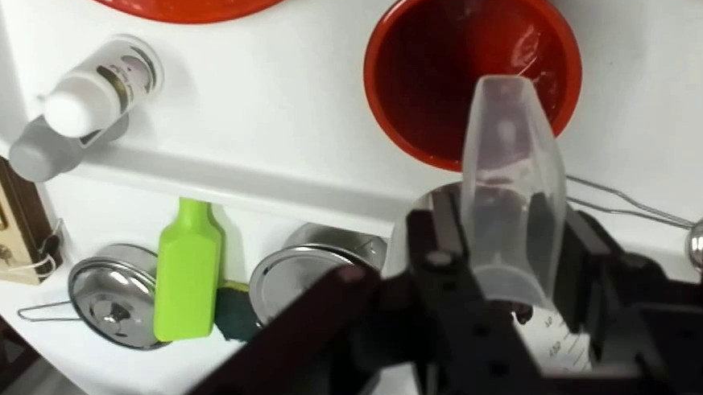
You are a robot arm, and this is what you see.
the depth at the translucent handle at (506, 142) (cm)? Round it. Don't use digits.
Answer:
Sixteen centimetres.
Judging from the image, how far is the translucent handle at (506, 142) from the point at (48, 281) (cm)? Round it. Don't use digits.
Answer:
Forty-eight centimetres.
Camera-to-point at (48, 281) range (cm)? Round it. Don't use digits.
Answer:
Fifty-three centimetres.
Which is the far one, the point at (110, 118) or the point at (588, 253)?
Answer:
The point at (110, 118).
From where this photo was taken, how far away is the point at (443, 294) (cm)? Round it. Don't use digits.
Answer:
Eleven centimetres.
